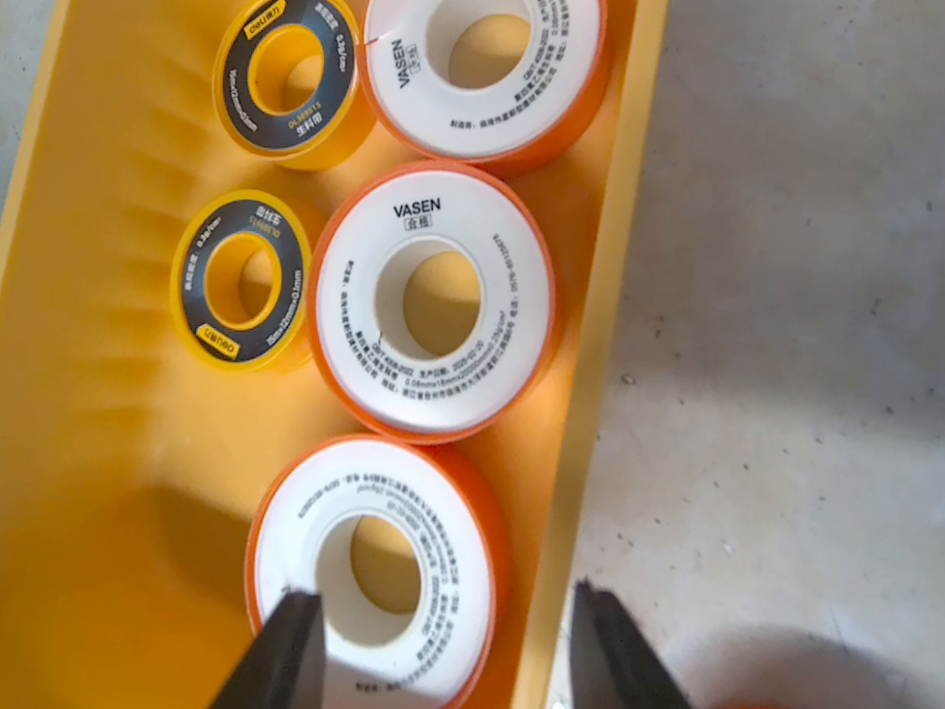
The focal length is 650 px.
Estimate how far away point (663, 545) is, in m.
0.176
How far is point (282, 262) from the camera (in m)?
0.199
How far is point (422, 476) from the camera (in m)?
0.170
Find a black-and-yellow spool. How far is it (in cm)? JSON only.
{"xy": [297, 115], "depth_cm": 20.7}
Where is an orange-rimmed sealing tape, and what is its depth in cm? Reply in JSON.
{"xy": [427, 395], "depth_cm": 17.4}
